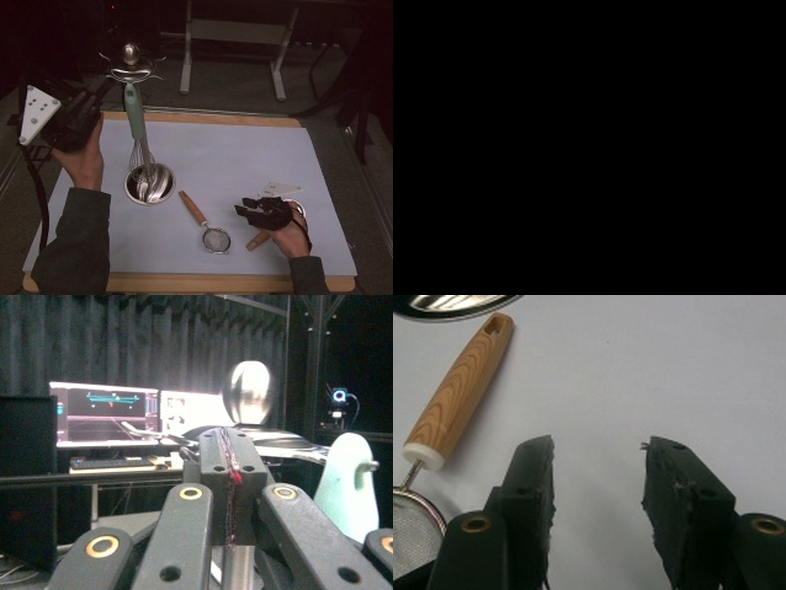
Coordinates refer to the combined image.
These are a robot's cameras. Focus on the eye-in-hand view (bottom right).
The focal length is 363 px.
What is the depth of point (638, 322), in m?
0.239
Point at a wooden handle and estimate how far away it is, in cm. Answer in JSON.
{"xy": [461, 394], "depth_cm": 19.0}
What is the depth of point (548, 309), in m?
0.258
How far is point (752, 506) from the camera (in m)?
0.165
